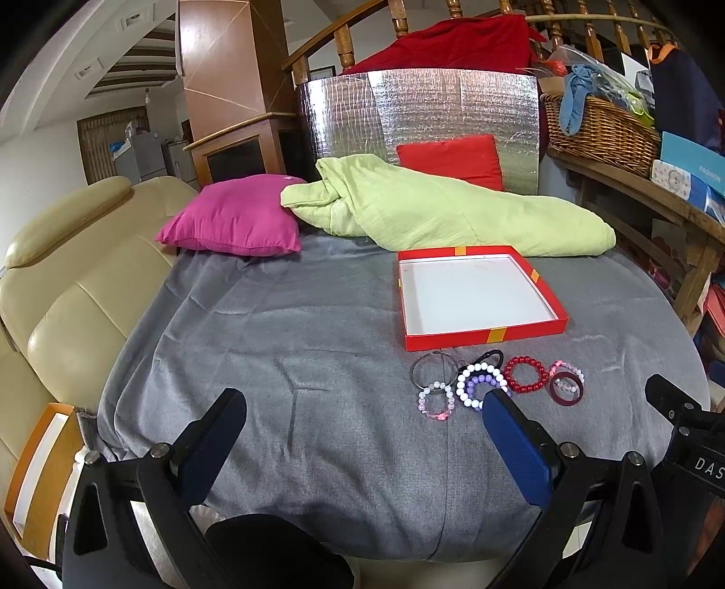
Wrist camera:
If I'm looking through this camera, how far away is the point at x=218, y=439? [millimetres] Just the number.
83

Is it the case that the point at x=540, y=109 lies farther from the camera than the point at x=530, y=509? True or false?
True.

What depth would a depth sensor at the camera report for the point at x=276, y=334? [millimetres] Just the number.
474

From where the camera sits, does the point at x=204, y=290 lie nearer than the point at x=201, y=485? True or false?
False.

